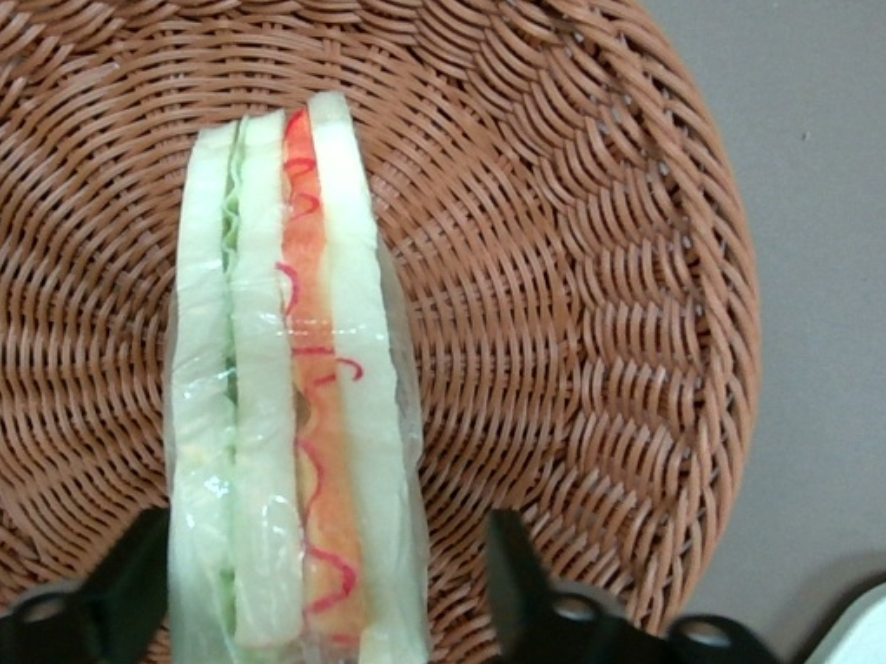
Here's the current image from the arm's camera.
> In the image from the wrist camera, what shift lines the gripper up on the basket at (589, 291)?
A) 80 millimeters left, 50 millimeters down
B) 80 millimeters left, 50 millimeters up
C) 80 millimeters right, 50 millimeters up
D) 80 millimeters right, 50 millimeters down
C) 80 millimeters right, 50 millimeters up
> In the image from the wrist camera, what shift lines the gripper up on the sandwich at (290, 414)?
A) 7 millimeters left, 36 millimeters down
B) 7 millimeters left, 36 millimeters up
B) 7 millimeters left, 36 millimeters up
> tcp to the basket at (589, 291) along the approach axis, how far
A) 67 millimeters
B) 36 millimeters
A) 67 millimeters
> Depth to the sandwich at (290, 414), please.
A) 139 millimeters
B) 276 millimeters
A) 139 millimeters
